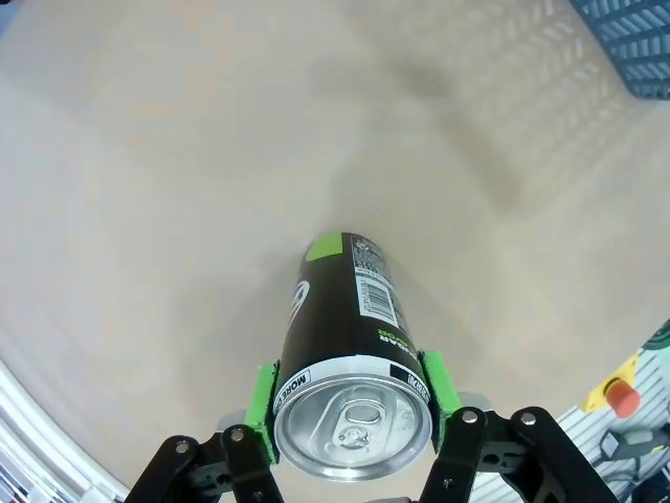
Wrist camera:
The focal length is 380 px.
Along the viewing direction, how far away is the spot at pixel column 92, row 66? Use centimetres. ~20.2 centimetres.
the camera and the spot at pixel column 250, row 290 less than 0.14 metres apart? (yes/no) No.
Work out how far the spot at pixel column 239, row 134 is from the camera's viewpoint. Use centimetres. ~22.0 centimetres.
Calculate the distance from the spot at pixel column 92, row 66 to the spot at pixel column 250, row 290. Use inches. ~8.0 inches.
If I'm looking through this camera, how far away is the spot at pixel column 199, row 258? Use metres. ~0.245 metres.
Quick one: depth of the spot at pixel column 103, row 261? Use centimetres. ~24.7 centimetres.
